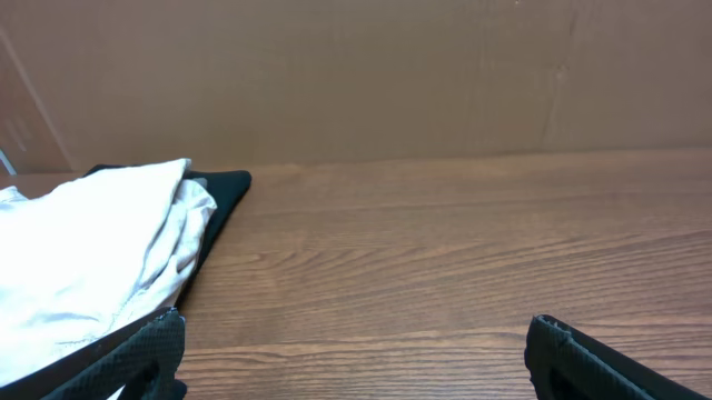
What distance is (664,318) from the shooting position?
0.315 meters

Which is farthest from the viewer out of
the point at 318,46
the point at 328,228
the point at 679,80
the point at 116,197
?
the point at 679,80

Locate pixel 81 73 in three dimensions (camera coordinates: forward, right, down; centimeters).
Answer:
(51.6, -39.9, -18.4)

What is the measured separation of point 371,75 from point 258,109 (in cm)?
18.3

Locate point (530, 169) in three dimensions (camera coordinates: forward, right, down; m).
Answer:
(0.585, 0.279, -0.052)

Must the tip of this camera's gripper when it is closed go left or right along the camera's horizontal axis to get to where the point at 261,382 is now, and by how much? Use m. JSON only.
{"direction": "left", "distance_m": 0.071}

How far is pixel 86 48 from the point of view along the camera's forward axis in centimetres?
49.9

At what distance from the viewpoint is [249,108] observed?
1.846 feet

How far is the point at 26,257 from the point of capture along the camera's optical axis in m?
0.282

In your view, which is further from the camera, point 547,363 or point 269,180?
point 269,180

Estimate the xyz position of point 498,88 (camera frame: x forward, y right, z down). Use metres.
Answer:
(0.583, 0.228, -0.184)

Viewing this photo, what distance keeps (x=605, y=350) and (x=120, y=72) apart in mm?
635

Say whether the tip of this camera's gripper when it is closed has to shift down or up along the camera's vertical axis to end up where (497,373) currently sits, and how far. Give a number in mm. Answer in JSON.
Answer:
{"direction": "down", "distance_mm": 97}

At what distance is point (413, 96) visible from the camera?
0.577m

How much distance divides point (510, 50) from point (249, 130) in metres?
0.427

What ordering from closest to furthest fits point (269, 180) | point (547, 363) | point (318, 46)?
point (547, 363), point (318, 46), point (269, 180)

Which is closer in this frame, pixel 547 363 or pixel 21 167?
pixel 547 363

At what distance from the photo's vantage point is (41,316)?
0.247 m

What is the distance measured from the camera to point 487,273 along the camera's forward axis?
1.209ft

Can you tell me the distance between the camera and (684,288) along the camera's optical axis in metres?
0.346

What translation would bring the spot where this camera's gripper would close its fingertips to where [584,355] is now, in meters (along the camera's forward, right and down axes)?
(-0.023, 0.047, -0.003)

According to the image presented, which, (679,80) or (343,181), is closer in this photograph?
(343,181)

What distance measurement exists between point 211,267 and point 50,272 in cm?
13.7

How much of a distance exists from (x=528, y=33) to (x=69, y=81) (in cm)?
68.4

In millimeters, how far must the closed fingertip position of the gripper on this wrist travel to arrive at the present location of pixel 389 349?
215

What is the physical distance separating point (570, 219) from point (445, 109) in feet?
0.839

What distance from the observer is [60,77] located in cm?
51.6
